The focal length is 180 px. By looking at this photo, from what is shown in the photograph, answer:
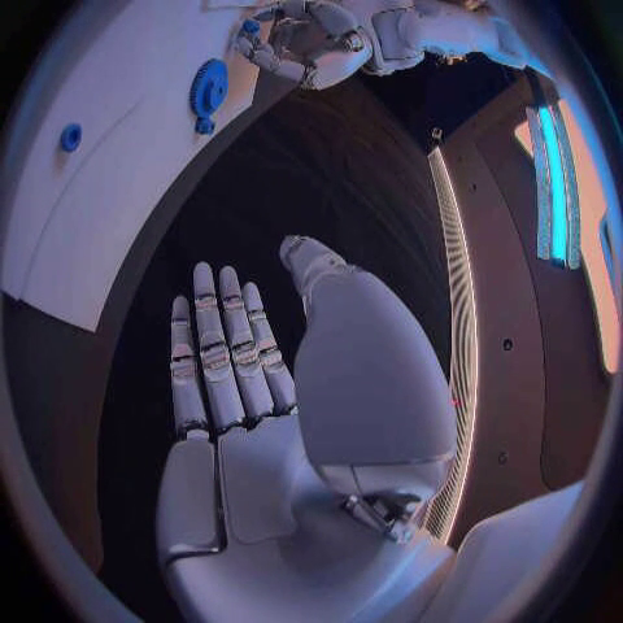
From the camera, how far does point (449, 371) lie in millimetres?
1385

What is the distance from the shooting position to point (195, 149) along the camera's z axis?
6.79 inches

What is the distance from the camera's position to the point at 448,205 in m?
1.738

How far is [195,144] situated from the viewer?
0.166m

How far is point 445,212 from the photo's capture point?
1.759 meters

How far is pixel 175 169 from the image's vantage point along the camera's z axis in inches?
6.10
